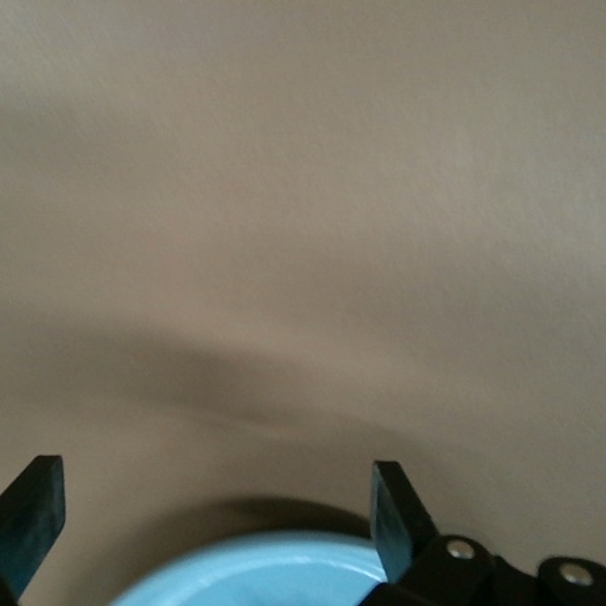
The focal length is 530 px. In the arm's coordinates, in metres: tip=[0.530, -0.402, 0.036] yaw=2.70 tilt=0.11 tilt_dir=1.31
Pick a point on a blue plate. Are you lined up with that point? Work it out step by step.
Blue plate: at (294, 568)
Where the gripper would land: (223, 424)
Error right in the image ≈ 0.027 m
Error up in the image ≈ -0.064 m
Image right, in the arm's axes = (cos(yaw), sin(yaw)) = (cos(2.70), sin(2.70)) = (-0.904, 0.427)
Image up, in the arm's axes = (-sin(yaw), cos(yaw)) = (-0.427, -0.904)
Move = error right · image right + error up · image up = 0.027 · (-0.904, 0.427) + (-0.064) · (-0.427, -0.904) = (0.003, 0.069) m
Target = tip + move = (0.530, -0.402) + (0.003, 0.069) = (0.533, -0.333) m
Length of the move = √(0.003² + 0.069²) = 0.069 m
Lined up (within 0.02 m)? 0.069 ≥ 0.02, so no
